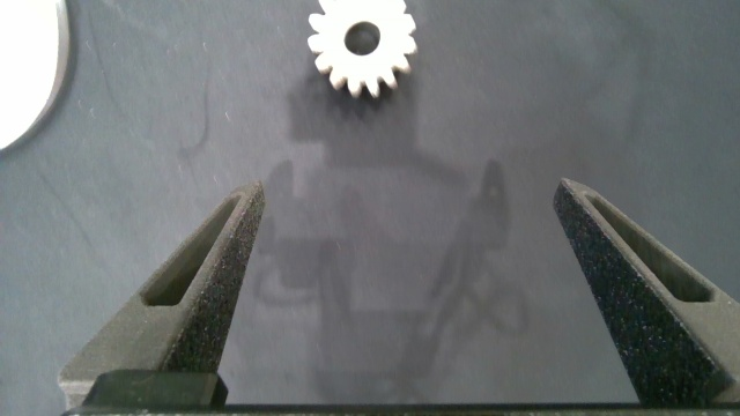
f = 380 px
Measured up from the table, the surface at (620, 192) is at 0.0 centimeters.
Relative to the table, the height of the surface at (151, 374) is 13.2 centimeters.
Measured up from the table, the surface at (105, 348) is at 12.7 centimeters.
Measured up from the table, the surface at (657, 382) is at 12.3 centimeters.
